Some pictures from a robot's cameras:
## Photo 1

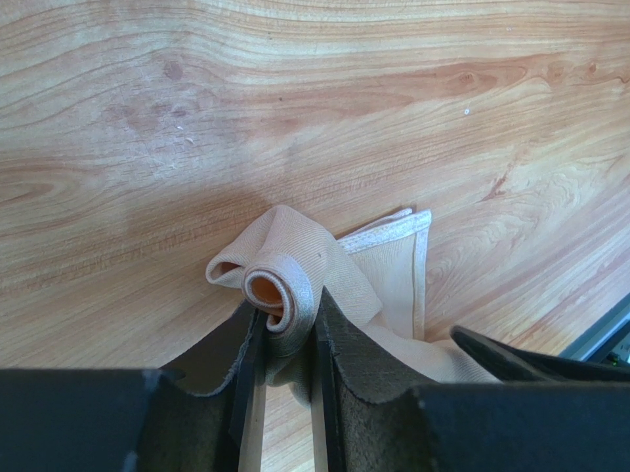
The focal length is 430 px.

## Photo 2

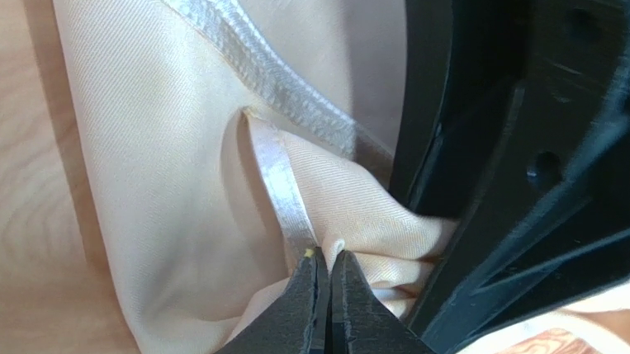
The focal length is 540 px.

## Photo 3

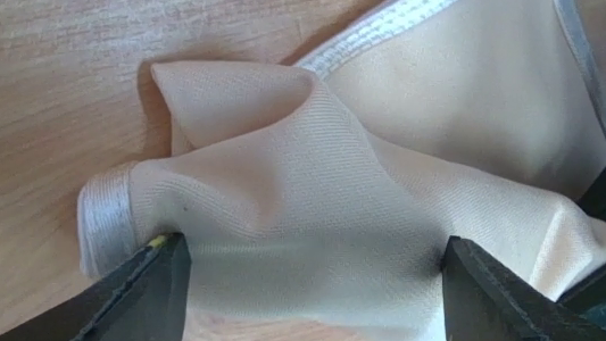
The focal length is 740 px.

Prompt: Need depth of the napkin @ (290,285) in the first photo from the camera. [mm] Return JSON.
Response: {"result_mm": 112}

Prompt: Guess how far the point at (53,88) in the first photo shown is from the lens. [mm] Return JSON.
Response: {"result_mm": 100}

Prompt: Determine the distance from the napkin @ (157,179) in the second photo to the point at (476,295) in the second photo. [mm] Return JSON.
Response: {"result_mm": 92}

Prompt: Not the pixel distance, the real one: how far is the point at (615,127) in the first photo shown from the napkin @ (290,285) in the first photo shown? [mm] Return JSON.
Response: {"result_mm": 335}

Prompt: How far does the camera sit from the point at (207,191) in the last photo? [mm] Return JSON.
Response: {"result_mm": 146}

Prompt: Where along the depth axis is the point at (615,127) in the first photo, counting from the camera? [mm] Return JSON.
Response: {"result_mm": 332}

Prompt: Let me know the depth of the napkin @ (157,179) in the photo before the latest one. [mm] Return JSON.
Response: {"result_mm": 144}

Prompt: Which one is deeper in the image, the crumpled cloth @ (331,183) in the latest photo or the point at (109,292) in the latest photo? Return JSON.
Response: {"result": "crumpled cloth @ (331,183) in the latest photo"}

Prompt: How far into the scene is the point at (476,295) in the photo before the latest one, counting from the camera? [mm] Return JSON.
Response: {"result_mm": 144}

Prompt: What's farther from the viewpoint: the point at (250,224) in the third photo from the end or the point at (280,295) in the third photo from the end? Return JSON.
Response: {"result": "point at (250,224) in the third photo from the end"}

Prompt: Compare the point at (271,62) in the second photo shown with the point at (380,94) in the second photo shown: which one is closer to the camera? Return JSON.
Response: {"result": "point at (271,62) in the second photo shown"}

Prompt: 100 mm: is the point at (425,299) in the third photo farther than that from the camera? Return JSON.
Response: {"result": true}

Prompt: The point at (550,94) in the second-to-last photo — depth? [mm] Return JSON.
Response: {"result_mm": 111}

